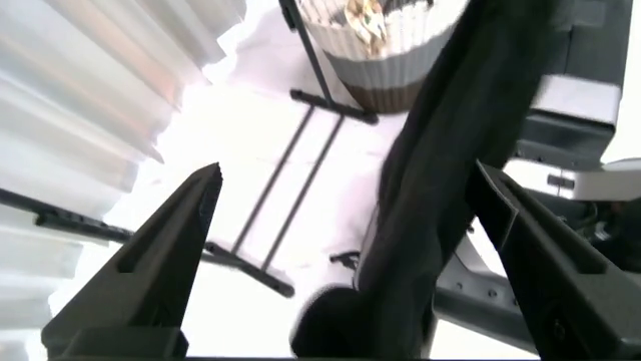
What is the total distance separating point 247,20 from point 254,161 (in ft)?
2.462

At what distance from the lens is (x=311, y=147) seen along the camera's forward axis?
4.248ft

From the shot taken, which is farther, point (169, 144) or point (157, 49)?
point (169, 144)

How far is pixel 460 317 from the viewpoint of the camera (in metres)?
0.331

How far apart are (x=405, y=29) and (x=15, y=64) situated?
43.05 inches

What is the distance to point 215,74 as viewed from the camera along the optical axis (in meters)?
1.516

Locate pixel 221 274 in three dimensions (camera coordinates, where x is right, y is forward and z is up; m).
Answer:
(-0.357, 1.184, -0.337)

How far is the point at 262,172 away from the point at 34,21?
819 millimetres

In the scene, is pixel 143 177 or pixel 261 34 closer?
pixel 143 177

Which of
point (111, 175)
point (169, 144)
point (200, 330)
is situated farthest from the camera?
point (169, 144)

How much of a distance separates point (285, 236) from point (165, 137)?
0.730 m

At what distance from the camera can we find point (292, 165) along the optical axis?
50.52 inches

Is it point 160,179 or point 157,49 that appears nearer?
point 157,49

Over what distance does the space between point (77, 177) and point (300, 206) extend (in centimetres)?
81.4

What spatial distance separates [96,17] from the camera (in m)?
1.034

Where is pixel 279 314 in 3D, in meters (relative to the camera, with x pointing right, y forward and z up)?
(-0.133, 1.087, -0.444)

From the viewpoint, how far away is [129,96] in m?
1.226

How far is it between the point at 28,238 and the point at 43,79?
1.751 feet

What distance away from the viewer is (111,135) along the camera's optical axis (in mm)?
1206

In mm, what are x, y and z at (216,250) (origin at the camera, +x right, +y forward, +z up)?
(-379, 1197, -252)

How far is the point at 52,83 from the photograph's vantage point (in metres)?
0.991

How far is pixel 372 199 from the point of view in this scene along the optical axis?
1.157m

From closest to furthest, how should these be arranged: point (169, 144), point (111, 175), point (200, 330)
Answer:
point (200, 330) < point (111, 175) < point (169, 144)
